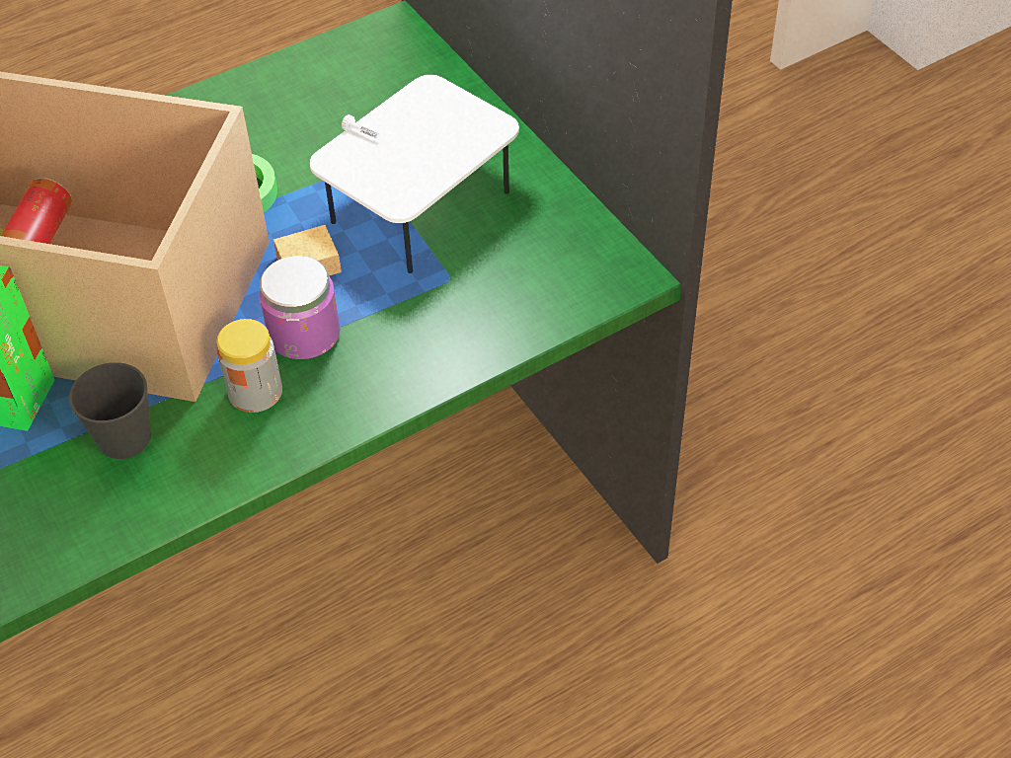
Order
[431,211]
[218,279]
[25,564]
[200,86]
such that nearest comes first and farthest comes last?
[25,564]
[218,279]
[431,211]
[200,86]

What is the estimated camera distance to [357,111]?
2.047 meters

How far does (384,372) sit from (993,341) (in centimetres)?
126.8

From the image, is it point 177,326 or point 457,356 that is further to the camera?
point 457,356

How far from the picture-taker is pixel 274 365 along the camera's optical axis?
5.545 feet

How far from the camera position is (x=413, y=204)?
1776 mm

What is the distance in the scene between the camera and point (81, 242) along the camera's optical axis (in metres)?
1.896

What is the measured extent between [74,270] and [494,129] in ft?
1.790

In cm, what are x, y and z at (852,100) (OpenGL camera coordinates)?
(68.0, 54.6, -296.9)

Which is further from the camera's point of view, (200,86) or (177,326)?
(200,86)

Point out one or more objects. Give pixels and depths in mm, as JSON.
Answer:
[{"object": "bolt", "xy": [358, 127], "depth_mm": 1845}, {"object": "cup", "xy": [113, 401], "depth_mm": 1697}]

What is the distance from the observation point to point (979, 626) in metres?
2.226

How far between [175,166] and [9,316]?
0.971 feet

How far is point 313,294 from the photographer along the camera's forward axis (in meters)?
1.705

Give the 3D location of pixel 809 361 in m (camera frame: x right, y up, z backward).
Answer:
(0.511, 0.029, -2.551)

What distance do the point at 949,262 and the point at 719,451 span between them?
23.83 inches

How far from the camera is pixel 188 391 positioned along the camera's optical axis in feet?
5.646

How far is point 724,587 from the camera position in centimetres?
227.6
